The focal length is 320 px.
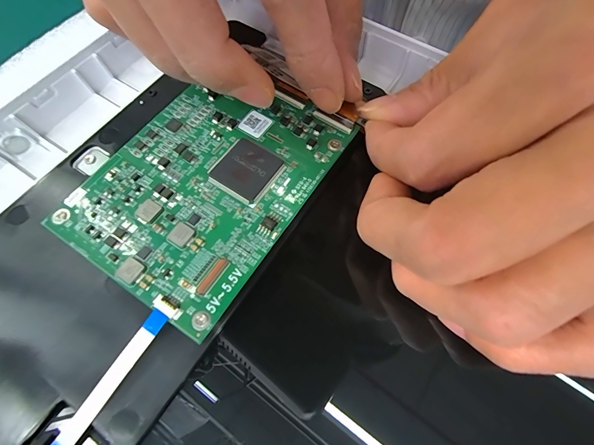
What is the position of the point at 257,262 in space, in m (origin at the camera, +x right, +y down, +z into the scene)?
(-0.013, 0.013, 0.105)

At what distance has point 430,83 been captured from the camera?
104mm

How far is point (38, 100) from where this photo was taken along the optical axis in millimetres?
132

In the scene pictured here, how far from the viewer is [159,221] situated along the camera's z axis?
11.1 centimetres

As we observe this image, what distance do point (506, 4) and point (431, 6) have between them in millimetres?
121

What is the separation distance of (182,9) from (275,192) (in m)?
0.058

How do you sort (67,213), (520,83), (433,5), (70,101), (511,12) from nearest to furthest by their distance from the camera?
(520,83), (511,12), (67,213), (70,101), (433,5)

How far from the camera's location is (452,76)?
0.330 feet

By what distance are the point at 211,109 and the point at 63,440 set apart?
11.4 centimetres

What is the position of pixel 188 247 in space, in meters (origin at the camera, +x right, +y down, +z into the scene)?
(-0.035, 0.008, 0.107)

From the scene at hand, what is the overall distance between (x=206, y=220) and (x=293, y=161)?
37mm

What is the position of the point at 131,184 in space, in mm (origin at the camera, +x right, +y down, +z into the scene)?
(-58, -14, 117)

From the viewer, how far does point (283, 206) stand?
0.366 feet

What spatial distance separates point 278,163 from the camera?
11.7 cm

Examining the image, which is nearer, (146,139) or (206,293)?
(206,293)

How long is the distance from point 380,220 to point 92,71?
0.140 meters

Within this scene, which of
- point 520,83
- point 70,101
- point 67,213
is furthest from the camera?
point 70,101

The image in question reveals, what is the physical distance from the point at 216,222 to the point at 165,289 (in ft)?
0.085

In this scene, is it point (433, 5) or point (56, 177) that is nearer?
point (56, 177)

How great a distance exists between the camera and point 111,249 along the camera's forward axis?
0.108 metres

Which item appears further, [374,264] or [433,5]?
[433,5]

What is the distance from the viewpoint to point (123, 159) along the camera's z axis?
121 mm

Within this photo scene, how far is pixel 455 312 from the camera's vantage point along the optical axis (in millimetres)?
73
